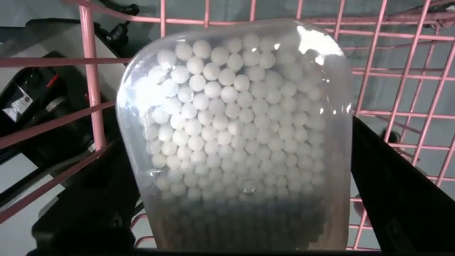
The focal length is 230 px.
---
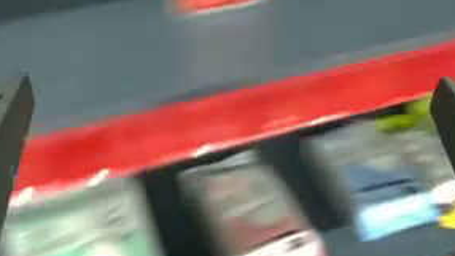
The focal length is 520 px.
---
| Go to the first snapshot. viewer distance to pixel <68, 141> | 63.6 cm |
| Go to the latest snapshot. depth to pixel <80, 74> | 39.7 cm |
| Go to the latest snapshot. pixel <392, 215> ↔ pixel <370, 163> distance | 9.7 cm |
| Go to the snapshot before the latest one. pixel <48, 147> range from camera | 63.4 cm |
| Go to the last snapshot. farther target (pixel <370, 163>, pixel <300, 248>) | pixel <370, 163> |
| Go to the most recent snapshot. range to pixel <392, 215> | 77.6 cm |
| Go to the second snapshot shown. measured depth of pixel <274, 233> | 74.5 cm |
